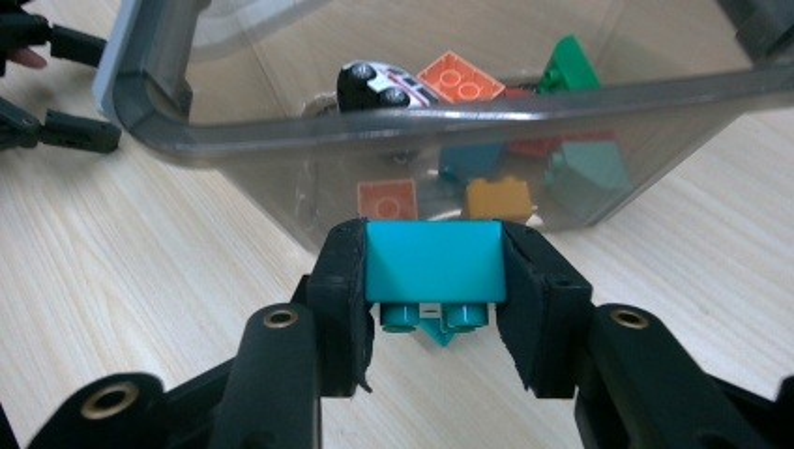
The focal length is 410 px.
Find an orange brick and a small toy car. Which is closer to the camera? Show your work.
Orange brick: pixel (386, 197), depth ~ 17.2 cm
Small toy car: pixel (375, 86), depth ~ 23.3 cm
Compare the depths: 17.2 < 23.3
Closer: orange brick
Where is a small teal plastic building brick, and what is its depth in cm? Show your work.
Pixel: (585, 178)
Edges: (552, 198), (618, 152)
Span in the image = sqrt((618 - 552)**2 + (198 - 152)**2) = 80 px
True span ~ 3.6 cm
Distance = focal length * true span / span in the image = 410 * 3.6 / 80 = 18.4 cm
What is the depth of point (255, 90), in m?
0.230
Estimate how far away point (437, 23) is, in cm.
32.3
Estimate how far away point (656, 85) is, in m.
0.116
